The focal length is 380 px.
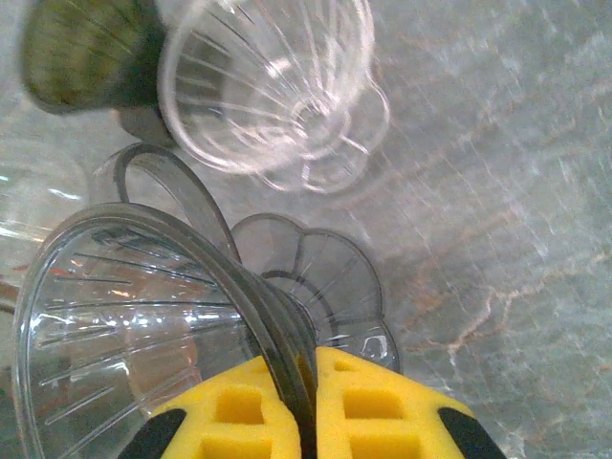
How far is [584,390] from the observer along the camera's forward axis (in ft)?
0.582

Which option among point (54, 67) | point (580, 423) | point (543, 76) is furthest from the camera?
point (54, 67)

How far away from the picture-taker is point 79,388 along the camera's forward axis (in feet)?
0.433

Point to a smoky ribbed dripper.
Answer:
[134, 316]

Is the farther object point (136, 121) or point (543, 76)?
point (136, 121)

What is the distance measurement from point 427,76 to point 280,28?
0.371 feet

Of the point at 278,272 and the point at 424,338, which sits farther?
the point at 278,272

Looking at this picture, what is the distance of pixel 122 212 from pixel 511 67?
216 millimetres

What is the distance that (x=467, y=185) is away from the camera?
20.8 centimetres

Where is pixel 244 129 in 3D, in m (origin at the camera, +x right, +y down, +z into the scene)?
(-0.038, -0.056, 0.217)

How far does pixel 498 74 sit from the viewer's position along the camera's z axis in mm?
209

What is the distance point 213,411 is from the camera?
0.207 ft

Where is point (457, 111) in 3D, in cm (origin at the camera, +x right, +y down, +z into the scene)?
(8.5, -6.6, 21.5)

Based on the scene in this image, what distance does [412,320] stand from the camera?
0.685 feet

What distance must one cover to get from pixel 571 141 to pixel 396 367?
0.152m

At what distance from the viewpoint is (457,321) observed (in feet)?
0.659

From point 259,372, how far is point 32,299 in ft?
0.284

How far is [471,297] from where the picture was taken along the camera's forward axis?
200 millimetres
